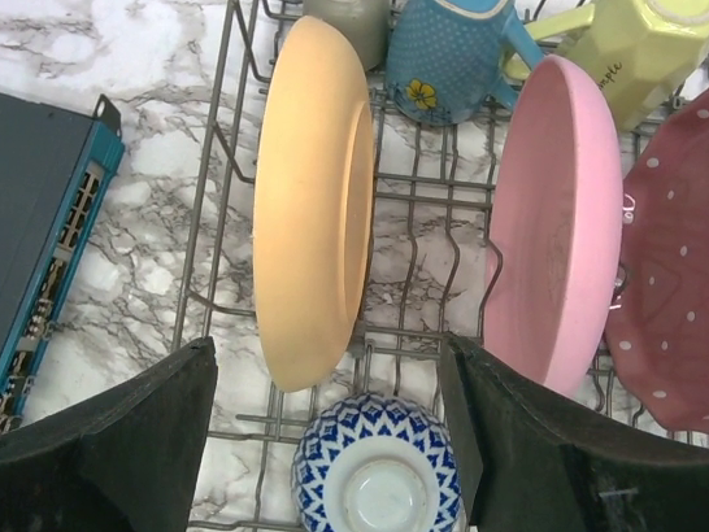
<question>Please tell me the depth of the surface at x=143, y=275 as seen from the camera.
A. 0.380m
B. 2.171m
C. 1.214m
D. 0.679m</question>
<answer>A.</answer>
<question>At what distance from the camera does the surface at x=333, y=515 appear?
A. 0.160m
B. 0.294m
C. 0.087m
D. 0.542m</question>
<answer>B.</answer>
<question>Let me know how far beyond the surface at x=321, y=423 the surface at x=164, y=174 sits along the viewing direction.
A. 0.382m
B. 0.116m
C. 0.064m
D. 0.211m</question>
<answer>C.</answer>
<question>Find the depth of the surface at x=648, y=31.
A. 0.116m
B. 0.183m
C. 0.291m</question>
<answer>C.</answer>
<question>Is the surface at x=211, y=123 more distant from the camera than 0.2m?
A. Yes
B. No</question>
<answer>A.</answer>
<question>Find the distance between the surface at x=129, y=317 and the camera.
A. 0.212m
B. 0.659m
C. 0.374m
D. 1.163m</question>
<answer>C.</answer>
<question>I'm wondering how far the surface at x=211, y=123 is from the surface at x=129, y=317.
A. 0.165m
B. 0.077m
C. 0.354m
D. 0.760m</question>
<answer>A.</answer>
